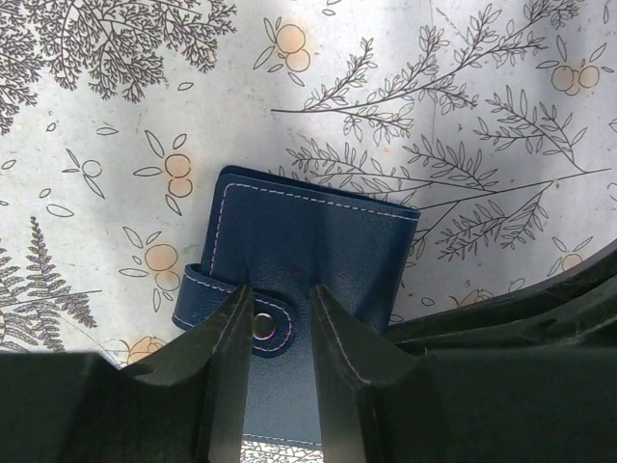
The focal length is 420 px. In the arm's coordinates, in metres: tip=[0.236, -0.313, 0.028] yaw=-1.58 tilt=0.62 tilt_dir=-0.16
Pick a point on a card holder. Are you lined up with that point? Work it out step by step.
Card holder: pixel (303, 235)
Going straight down, the gripper lands at: (280, 276)
Gap right in the picture ≈ 0.009 m
Gap up in the picture ≈ 0.016 m
Picture right, in the arm's axes = (cos(yaw), sin(yaw)) = (cos(-1.58), sin(-1.58)) = (-0.009, -1.000)
Picture up, in the arm's axes = (-sin(yaw), cos(yaw)) = (1.000, -0.009)
Move = gap right × picture right + gap up × picture up = 0.009 × (-0.009, -1.000) + 0.016 × (1.000, -0.009) = (0.016, -0.009) m
New position = tip + move = (0.236, -0.313) + (0.016, -0.009) = (0.252, -0.322) m
Distance to move = √(0.016² + (-0.009)²) = 0.018 m
Lined up (within 0.02 m)? 0.018 < 0.02, so yes
